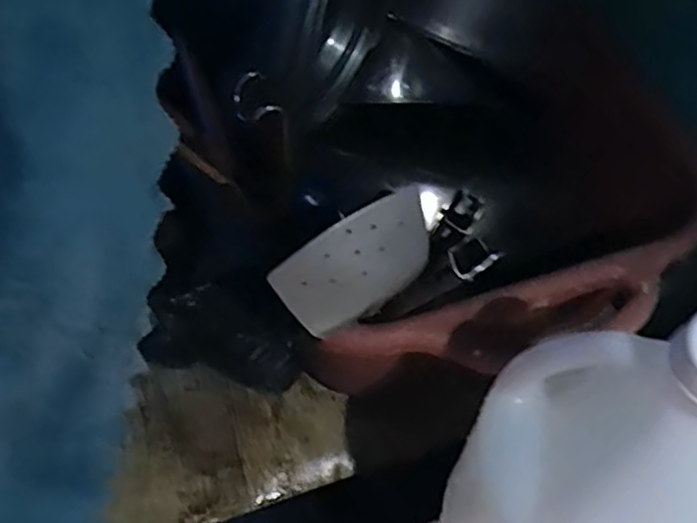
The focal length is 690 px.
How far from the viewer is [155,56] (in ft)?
0.920

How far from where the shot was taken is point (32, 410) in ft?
1.442

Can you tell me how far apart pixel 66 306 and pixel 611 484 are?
280 millimetres

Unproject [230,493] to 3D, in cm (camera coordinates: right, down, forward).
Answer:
(-10.0, 19.7, 59.0)

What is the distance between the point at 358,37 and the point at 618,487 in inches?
14.62

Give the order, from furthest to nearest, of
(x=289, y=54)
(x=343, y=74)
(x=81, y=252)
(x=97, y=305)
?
1. (x=343, y=74)
2. (x=289, y=54)
3. (x=97, y=305)
4. (x=81, y=252)

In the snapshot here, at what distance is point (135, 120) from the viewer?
0.291m

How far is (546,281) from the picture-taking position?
18.97 inches

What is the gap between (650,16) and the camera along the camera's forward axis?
22.69 inches

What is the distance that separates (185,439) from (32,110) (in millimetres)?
398

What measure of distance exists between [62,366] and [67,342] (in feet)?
0.084

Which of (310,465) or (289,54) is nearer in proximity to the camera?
(289,54)

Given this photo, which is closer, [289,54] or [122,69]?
[122,69]

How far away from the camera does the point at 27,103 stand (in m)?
0.260

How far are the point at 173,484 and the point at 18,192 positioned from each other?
0.368 m

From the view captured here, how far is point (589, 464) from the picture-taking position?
1.017 ft

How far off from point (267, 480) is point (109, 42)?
43.5 cm

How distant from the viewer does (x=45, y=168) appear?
27.3 centimetres

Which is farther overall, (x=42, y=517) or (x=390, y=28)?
(x=390, y=28)

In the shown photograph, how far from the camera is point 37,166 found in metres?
0.274

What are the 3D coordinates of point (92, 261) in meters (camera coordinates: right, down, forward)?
(-0.123, 0.000, 0.337)

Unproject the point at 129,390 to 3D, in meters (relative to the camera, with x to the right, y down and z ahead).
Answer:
(-0.138, 0.082, 0.442)

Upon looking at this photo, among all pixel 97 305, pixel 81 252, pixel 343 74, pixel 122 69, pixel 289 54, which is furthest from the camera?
pixel 343 74
